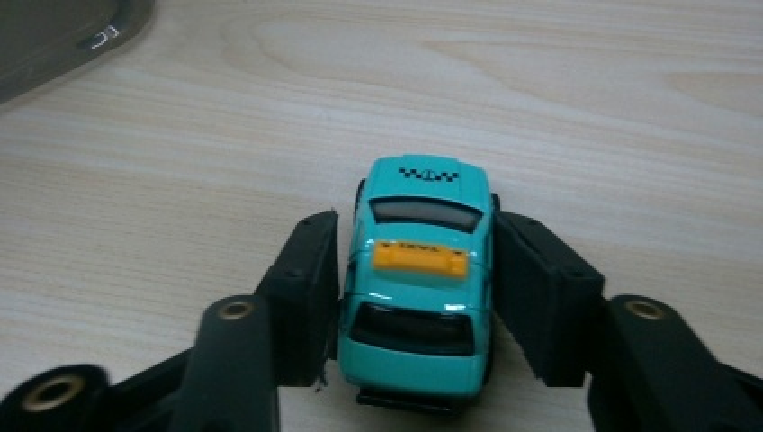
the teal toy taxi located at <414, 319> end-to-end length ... 6.0 cm.
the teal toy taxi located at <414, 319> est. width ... 3.1 cm.
